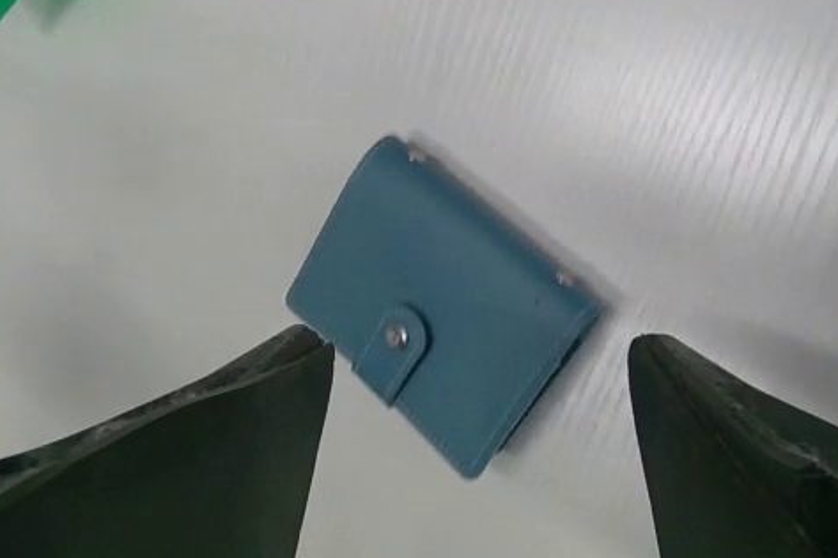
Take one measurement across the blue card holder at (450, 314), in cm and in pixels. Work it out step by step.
Actual size ≈ 7.9 cm
Edges: (366, 381), (504, 218)
Apparent size = √((504 − 366)² + (381 − 218)²) = 214 px
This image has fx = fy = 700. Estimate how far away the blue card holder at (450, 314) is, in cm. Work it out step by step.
Depth = focal length × actual size ÷ apparent size = 700 × 7.9 ÷ 214 = 25.8 cm
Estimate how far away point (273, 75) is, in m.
0.303
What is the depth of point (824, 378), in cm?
20.0
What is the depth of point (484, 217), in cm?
24.0
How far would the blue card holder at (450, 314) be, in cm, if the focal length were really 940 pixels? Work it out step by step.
Depth = focal length × actual size ÷ apparent size = 940 × 7.9 ÷ 214 = 34.7 cm
